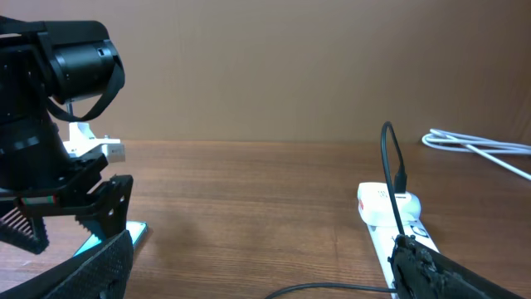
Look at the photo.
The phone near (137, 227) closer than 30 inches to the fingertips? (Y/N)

Y.

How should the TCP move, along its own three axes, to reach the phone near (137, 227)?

Left: 6.8 inches, down: 7.1 inches, forward: 8.5 inches.

